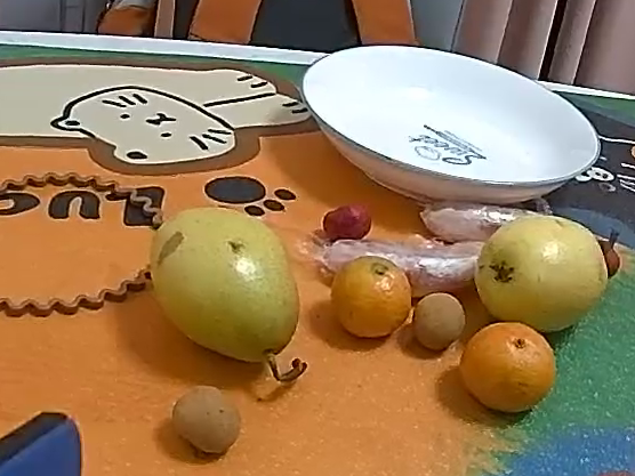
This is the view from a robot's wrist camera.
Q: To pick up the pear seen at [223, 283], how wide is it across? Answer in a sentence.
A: Measured across, the pear seen at [223, 283] comes to 6.4 centimeters.
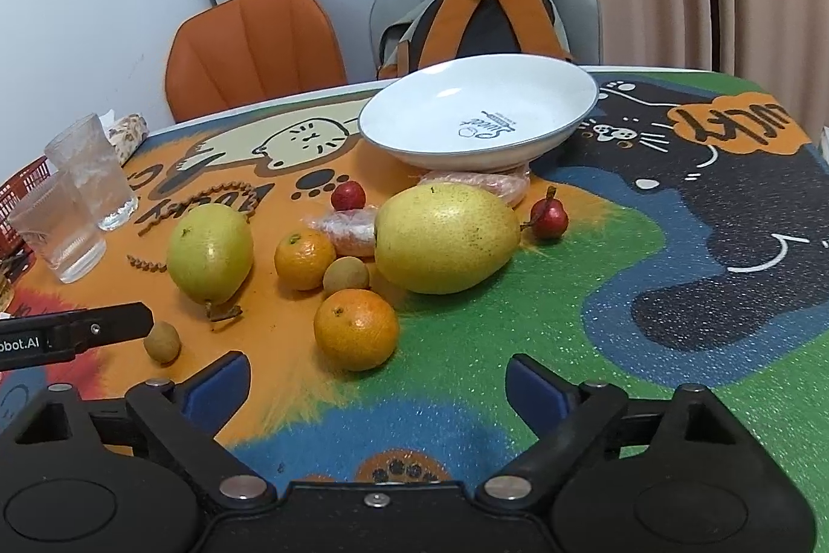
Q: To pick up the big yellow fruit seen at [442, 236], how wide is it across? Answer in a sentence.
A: Measured across, the big yellow fruit seen at [442, 236] comes to 7.7 centimeters.
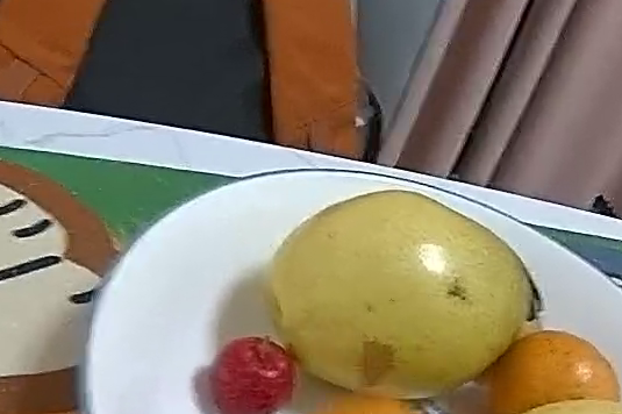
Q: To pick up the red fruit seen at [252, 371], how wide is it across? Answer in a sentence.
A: Measured across, the red fruit seen at [252, 371] comes to 2.7 centimeters.
